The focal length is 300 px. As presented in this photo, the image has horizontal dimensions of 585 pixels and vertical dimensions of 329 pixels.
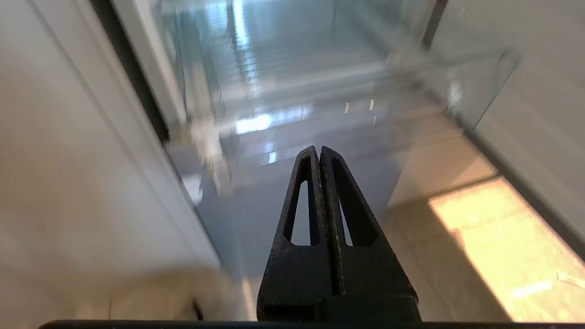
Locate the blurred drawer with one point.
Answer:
(475,82)

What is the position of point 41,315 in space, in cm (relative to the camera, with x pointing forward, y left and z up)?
(104.0, 88.7, -52.5)

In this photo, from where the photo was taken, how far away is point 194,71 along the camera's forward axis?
0.55 meters

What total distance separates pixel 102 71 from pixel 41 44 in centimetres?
8.3

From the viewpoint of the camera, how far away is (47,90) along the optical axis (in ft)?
1.66

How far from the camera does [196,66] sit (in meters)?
0.56

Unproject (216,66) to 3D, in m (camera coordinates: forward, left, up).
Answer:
(0.574, 0.149, 0.194)

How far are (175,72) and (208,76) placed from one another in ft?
0.19

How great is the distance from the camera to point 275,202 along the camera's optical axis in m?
0.85

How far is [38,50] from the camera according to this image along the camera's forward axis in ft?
1.51

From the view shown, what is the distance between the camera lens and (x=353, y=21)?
2.092ft

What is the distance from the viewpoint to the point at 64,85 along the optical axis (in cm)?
51.1

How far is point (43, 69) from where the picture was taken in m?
0.48
